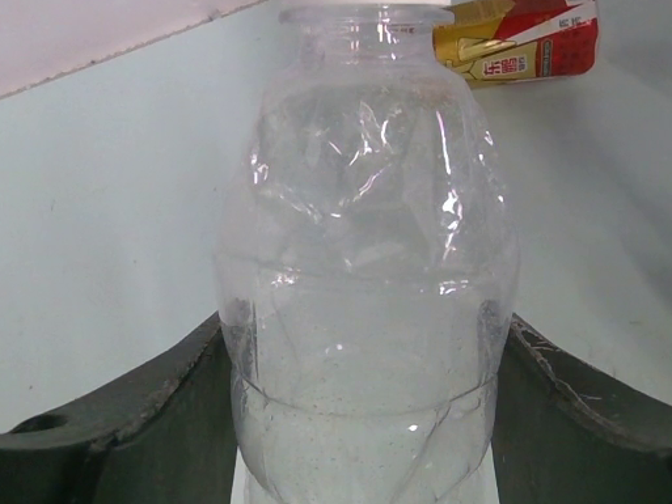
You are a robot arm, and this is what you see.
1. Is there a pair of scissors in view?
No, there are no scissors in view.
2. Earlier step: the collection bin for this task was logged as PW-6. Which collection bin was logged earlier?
Bin PW-6.
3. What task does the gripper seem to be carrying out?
It seems to be gripping or handling a clear plastic bottle on a pale surface.
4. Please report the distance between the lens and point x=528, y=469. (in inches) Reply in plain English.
Looks like 4 inches.
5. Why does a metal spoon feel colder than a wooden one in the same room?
Metal conducts heat away from your hand faster than wood does.
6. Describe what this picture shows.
A clear, crinkled plastic bottle sits between two dark gripper fingers above a pale surface, with a red and yellow printed item lying behind it.
